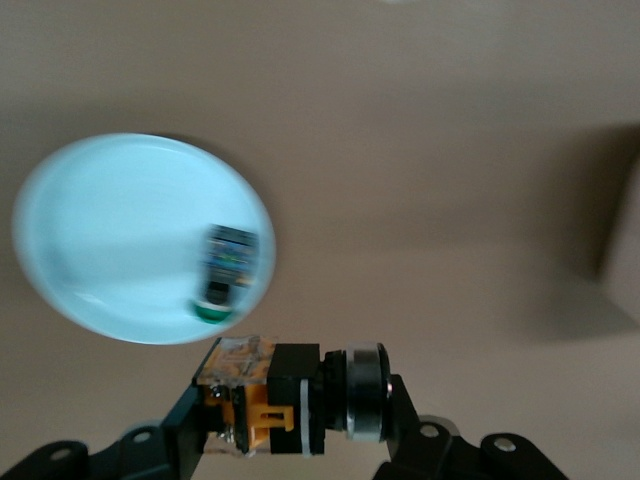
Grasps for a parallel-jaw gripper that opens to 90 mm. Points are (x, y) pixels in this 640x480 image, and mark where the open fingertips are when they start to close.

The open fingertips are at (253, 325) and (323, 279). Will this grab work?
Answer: No

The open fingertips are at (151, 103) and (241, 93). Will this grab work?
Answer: No

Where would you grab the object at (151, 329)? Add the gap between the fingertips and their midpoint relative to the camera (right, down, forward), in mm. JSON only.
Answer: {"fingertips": [[188, 259], [265, 294]], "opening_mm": 76, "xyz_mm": [-84, 30, 346]}

